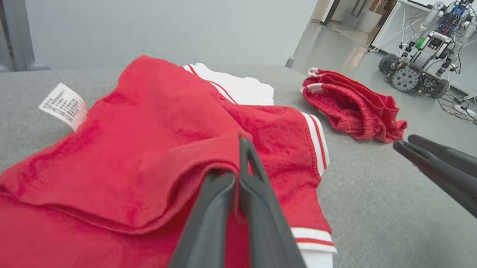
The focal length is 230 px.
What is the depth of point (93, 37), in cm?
53.1
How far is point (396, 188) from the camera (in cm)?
29.5
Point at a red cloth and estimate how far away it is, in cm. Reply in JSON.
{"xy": [360, 110], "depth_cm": 34.4}
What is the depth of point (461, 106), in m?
2.22
